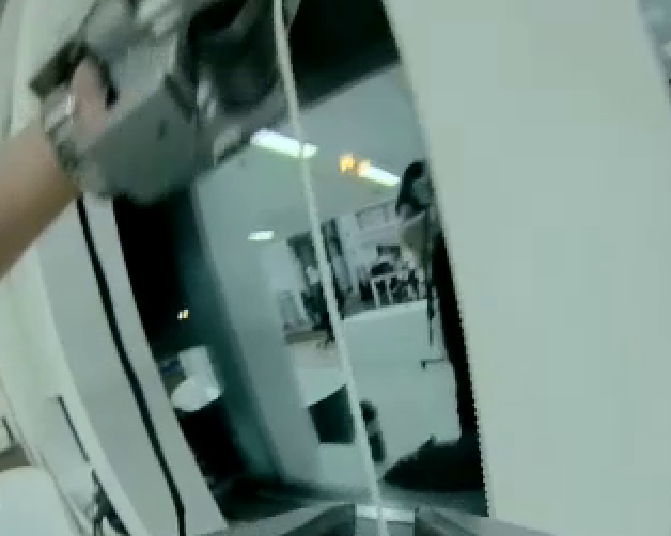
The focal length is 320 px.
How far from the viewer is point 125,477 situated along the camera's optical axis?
54.5 centimetres

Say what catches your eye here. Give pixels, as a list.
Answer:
- bead chain (285, 73)

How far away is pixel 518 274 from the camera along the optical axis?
0.352ft

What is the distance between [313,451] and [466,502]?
23.73 inches

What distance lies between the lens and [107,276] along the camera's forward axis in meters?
0.672

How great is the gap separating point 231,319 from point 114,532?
0.809 meters

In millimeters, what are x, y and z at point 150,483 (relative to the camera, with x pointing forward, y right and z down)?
(576, -433, 443)

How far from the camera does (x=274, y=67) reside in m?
0.218

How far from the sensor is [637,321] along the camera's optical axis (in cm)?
8.4

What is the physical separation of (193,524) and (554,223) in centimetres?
89.9

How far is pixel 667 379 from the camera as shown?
77 mm

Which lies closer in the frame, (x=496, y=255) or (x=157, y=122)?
(x=496, y=255)

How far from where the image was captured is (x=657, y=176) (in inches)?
3.10

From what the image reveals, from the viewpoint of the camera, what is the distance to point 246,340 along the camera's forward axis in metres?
0.925

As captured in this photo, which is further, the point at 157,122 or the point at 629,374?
the point at 157,122

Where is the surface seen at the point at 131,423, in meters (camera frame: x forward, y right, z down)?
(0.603, -0.457, 0.308)

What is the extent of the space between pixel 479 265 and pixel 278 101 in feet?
0.611

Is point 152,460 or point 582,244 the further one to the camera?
point 152,460
